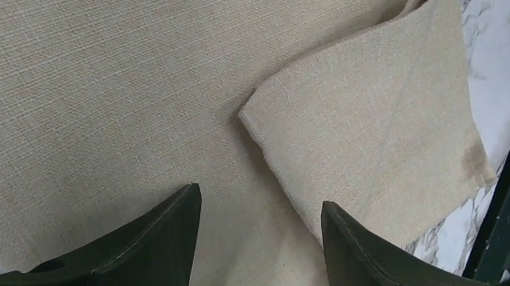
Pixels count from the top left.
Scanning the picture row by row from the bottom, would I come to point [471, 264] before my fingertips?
Yes.
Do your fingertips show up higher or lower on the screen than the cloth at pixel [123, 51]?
Lower.
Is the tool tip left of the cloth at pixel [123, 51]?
No.
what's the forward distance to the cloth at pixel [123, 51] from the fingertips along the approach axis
3.5 cm.
